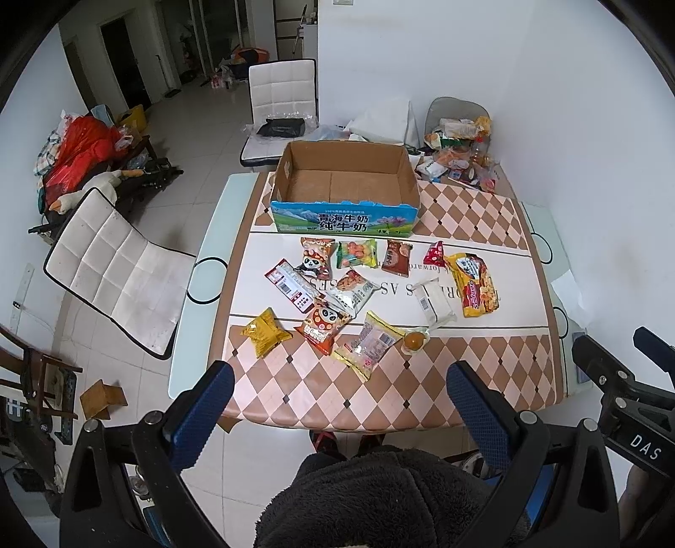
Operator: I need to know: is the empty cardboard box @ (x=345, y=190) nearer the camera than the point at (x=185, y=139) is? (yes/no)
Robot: Yes
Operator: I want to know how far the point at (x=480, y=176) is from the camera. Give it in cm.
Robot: 96.3 cm
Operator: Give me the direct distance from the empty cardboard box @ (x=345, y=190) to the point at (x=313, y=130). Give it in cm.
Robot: 83.7 cm
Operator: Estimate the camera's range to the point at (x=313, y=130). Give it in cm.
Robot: 119.3 cm
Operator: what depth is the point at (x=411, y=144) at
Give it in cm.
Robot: 104.6 cm
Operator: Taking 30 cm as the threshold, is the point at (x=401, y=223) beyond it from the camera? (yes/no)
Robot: Yes
